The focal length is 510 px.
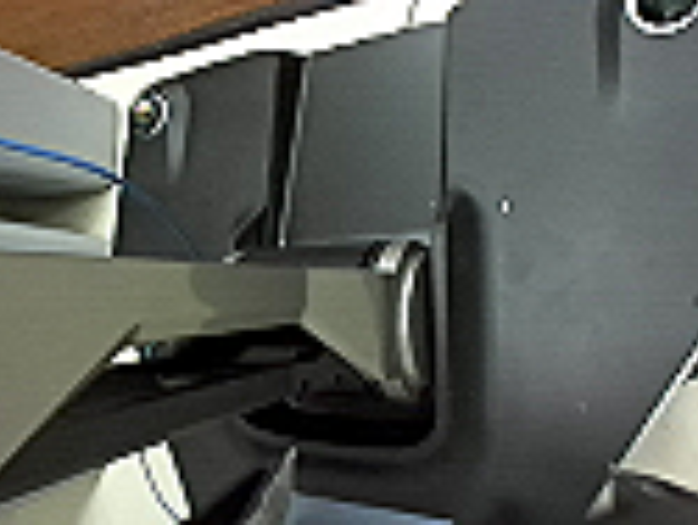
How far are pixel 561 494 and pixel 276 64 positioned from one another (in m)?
0.492

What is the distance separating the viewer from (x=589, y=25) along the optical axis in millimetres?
407

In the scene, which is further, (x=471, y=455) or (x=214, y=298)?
(x=471, y=455)

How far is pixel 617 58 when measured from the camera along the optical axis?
1.288 ft

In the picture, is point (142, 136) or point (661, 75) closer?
point (661, 75)

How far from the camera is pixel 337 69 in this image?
56.0 centimetres

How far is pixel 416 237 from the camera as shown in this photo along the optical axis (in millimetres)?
465

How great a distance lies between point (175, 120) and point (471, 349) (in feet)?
1.434

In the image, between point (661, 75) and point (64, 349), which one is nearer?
point (64, 349)

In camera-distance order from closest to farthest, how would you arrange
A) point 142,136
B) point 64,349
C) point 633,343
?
1. point 64,349
2. point 633,343
3. point 142,136

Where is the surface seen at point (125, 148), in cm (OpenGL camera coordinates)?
(-27.6, 14.2, -64.0)

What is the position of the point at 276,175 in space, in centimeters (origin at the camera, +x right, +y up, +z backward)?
(-7.6, 9.2, -54.1)

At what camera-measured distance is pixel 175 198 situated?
0.591 m

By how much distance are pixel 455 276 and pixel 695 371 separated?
0.609 feet

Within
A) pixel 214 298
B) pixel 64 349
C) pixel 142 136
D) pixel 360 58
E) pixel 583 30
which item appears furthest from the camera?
pixel 142 136

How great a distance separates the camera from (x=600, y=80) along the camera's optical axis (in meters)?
0.396

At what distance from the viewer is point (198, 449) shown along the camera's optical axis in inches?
20.84

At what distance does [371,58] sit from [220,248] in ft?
0.855

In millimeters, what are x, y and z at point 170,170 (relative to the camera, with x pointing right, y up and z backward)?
(-208, 108, -601)

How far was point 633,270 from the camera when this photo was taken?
14.37 inches

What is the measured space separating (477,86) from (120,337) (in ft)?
1.211

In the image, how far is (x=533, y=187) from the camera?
404 millimetres

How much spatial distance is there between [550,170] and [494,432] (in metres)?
0.213
